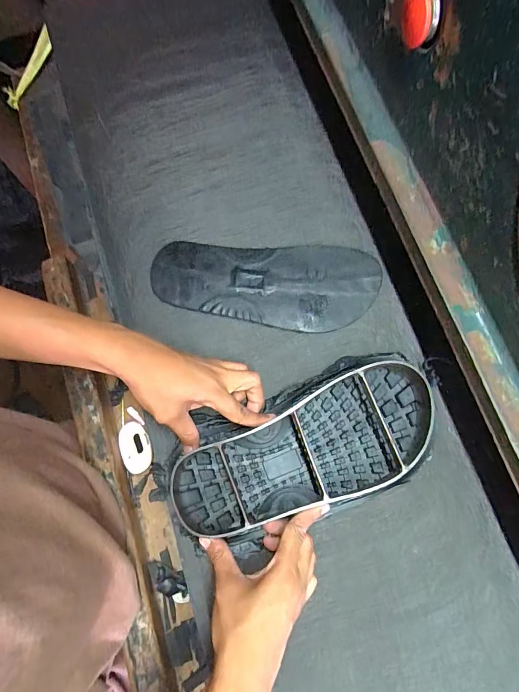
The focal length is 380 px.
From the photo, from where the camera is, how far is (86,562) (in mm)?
323

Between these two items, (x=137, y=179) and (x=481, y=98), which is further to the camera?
(x=137, y=179)

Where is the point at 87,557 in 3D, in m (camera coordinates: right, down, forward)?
(-0.152, 0.187, 0.325)

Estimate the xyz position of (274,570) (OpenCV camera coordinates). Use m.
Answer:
(0.013, 0.201, 0.327)

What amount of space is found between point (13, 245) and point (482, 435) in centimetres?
148.9

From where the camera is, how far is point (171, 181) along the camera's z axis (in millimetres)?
511

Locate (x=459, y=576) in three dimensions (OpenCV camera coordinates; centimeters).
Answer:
(20.2, 23.2, 36.7)

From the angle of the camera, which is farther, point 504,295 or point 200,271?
point 200,271

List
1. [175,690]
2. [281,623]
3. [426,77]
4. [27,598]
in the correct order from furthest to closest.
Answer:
[175,690] → [426,77] → [281,623] → [27,598]

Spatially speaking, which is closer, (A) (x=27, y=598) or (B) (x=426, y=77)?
(A) (x=27, y=598)

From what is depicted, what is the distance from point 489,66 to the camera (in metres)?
0.275

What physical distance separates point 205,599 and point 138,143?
559 millimetres

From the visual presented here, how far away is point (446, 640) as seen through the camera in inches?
13.95

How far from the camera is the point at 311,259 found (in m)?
0.469

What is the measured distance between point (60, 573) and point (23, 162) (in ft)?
3.813

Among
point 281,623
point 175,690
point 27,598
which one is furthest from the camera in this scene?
point 175,690

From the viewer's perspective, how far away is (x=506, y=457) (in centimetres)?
32.2

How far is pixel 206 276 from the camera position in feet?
1.528

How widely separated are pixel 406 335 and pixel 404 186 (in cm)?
15.8

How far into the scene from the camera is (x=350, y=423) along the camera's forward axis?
419mm

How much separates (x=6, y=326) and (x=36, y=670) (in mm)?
276

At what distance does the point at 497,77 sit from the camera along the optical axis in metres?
0.271

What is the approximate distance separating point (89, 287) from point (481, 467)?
21.23 inches
